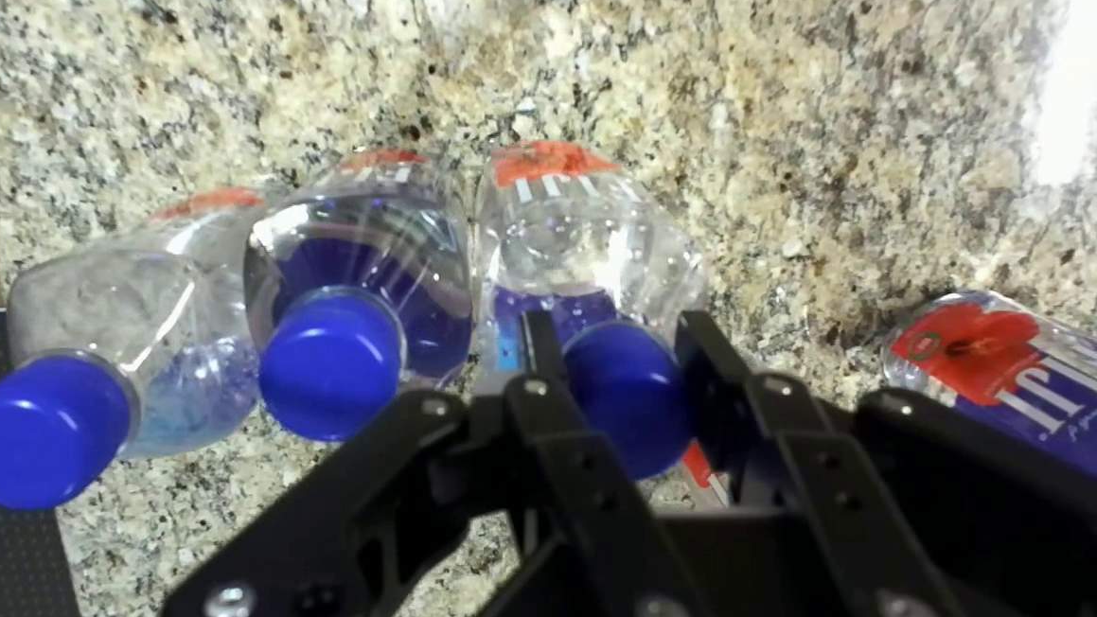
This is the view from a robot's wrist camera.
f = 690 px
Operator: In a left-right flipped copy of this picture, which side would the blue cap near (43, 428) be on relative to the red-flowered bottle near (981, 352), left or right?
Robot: right
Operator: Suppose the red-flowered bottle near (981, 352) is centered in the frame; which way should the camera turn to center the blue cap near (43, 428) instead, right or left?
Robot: left
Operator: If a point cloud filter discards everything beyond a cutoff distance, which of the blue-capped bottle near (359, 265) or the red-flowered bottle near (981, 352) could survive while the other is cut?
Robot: the blue-capped bottle
